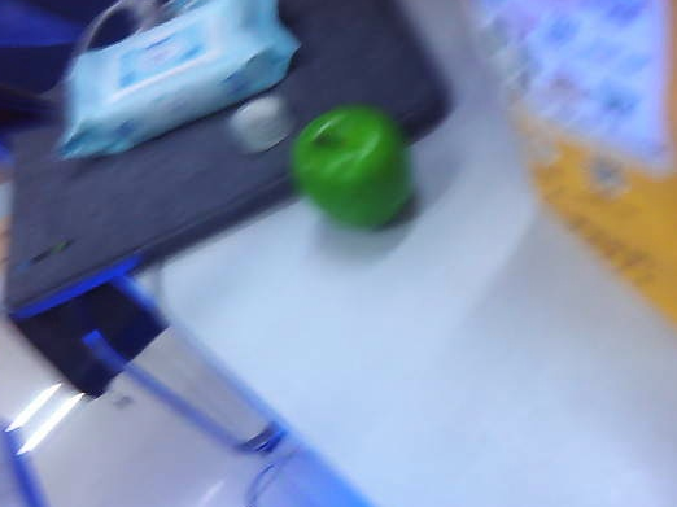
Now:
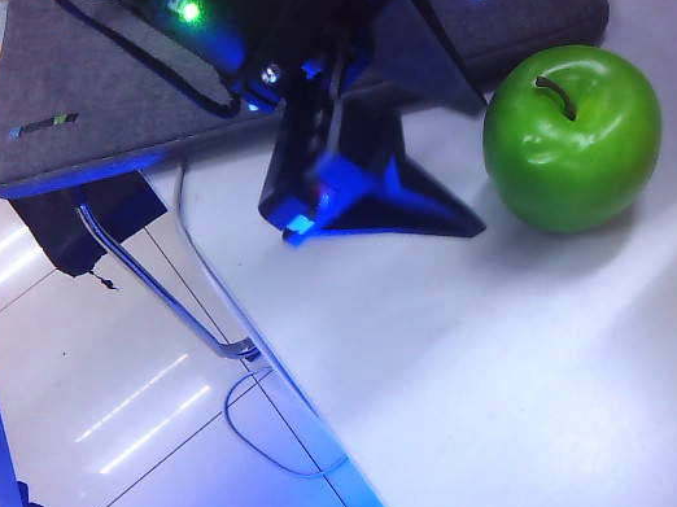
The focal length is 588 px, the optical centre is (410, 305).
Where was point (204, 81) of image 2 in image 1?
[163, 197]
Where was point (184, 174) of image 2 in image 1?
[158, 269]
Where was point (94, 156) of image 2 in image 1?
[86, 269]
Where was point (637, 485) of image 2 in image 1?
[505, 408]
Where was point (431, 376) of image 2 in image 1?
[353, 369]
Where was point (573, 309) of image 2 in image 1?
[450, 296]
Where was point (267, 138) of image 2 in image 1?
[216, 228]
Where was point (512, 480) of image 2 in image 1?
[418, 427]
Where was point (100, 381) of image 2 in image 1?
[136, 501]
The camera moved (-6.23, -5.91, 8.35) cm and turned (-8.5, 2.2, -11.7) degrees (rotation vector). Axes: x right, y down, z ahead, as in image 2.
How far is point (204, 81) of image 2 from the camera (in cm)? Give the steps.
Match in image 1: (163, 197)
Lens distortion: small
Without the rotation = (163, 197) rotated by (8.5, -2.2, 11.7) degrees = (162, 47)
Parallax in x = 162 - 204 = -42 px
Pixels from centre = 162 - 410 = -248 px
Depth = (focal length * move right - pixels from centre * move ahead) / parallax = (588 * (-6.23) - (-248) * 8.35) / (-42) = (-3663.24 - (-2070.8)) / (-42) = -1592.44 / (-42) = 37.9 cm
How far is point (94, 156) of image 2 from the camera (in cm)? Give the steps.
Match in image 1: (86, 269)
Lens distortion: small
Without the rotation = (86, 269) rotated by (8.5, -2.2, 11.7) degrees = (70, 107)
Parallax in y = 107 - 156 = -49 px
Pixels from centre = 107 - 305 = -198 px
Depth = (focal length * move down - pixels from centre * move ahead) / parallax = (588 * (-5.91) - (-198) * 8.35) / (-49) = (-3475.08 - (-1653.3)) / (-49) = -1821.78 / (-49) = 37.2 cm
